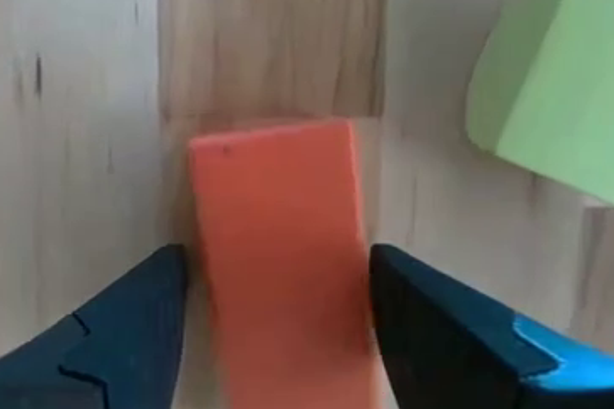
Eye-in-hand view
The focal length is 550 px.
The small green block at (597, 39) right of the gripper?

yep

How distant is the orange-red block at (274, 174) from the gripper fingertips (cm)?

2.2 centimeters

